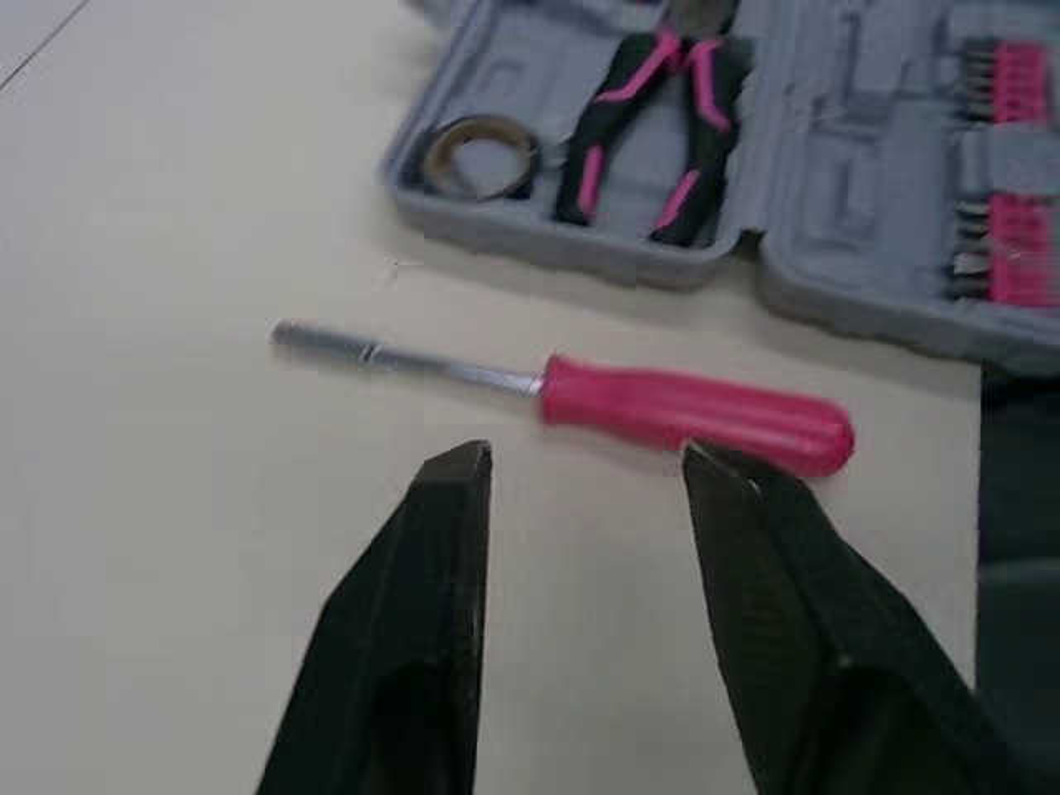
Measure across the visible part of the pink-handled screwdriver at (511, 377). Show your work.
Real size ≈ 17.4 cm
Edge pixels: (276, 330), (854, 446)
Apparent size = √((854 − 276)² + (446 − 330)²) = 590 px
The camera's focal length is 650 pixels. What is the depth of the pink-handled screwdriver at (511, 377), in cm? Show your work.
Distance from the camera = focal length × real size / apparent size = 650 × 17.4 / 590 = 19.2 cm
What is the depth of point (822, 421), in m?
0.172
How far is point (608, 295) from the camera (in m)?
0.212
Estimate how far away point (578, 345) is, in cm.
20.5
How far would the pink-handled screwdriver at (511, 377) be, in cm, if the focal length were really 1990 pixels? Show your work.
Distance from the camera = focal length × real size / apparent size = 1990 × 17.4 / 590 = 58.7 cm
